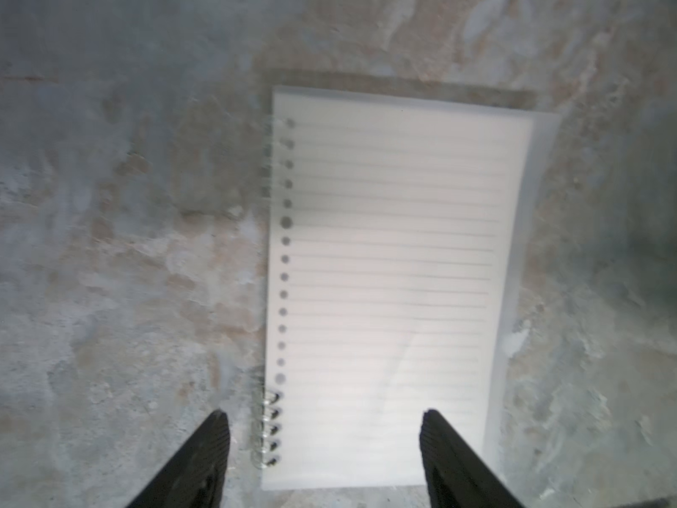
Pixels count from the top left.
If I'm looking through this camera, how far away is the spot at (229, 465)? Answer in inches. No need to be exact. It's 7 inches away.
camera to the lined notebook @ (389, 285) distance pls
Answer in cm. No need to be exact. It's about 18 centimetres away.
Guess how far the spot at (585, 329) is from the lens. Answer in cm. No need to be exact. Roughly 19 centimetres.
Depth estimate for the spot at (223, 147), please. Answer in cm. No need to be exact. Roughly 16 centimetres.
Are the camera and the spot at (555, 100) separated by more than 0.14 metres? Yes
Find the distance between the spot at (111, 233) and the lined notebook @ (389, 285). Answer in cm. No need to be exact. Somewhere around 17 centimetres.
